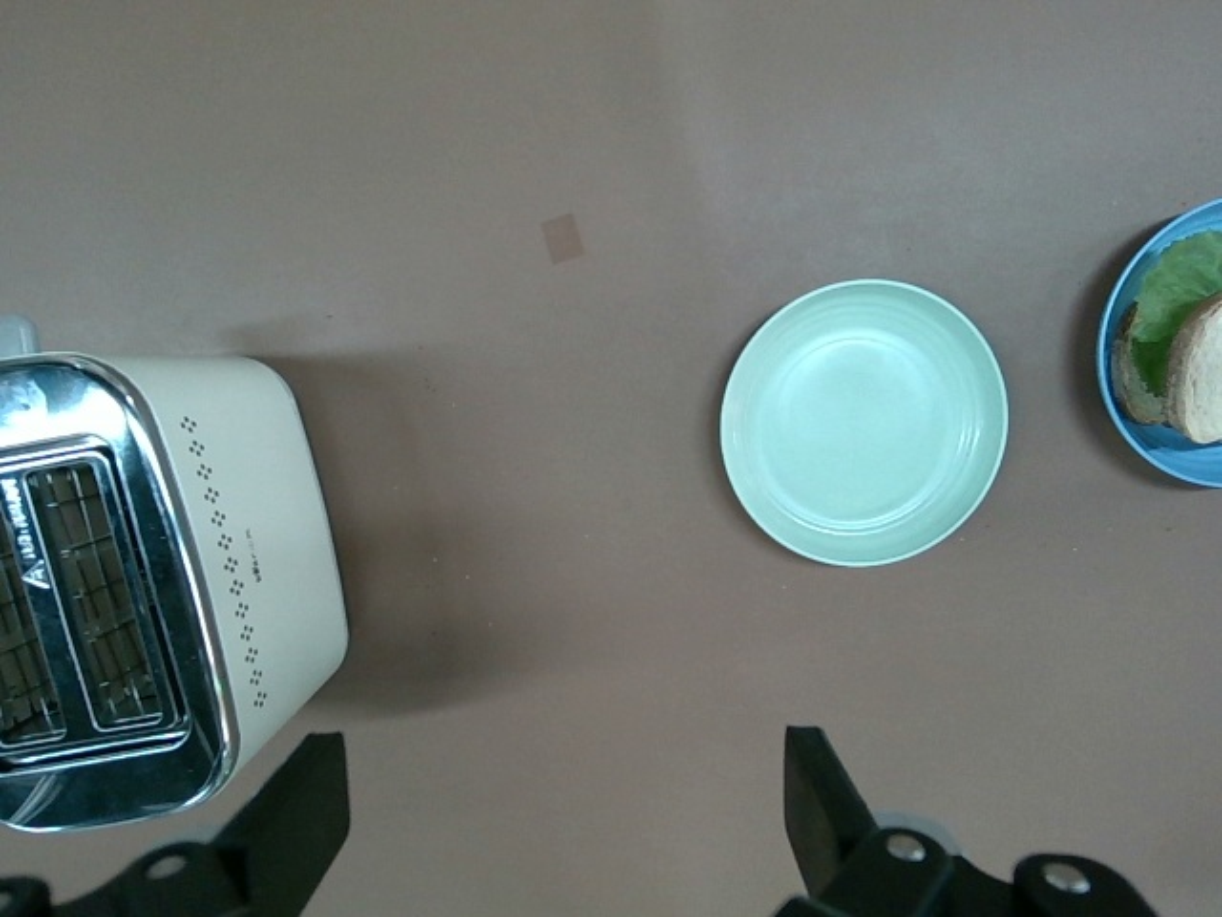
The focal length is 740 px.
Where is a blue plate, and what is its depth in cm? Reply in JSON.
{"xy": [1173, 453], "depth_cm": 52.2}
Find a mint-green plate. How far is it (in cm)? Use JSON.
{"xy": [863, 409], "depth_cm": 52.7}
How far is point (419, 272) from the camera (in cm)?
52.4
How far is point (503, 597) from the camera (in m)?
0.559
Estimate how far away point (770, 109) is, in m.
0.505
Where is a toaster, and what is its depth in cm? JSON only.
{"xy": [172, 600], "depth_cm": 37.5}
